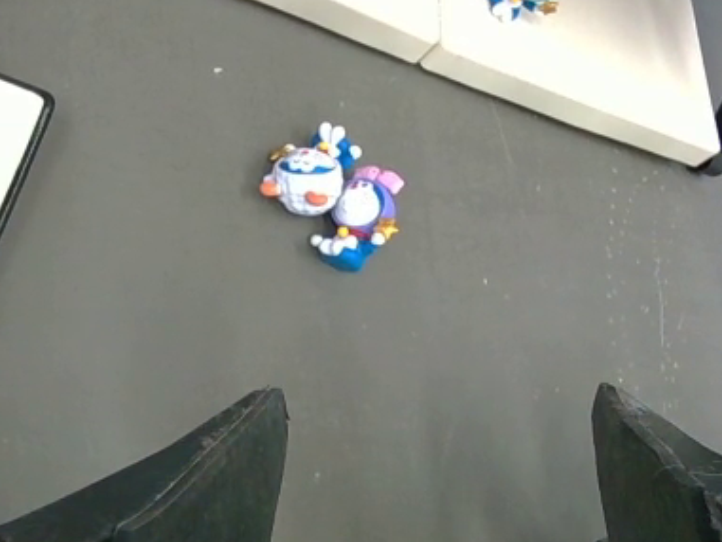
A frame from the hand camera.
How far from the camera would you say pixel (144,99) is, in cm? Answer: 32 cm.
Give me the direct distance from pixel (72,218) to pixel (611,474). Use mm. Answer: 233 mm.
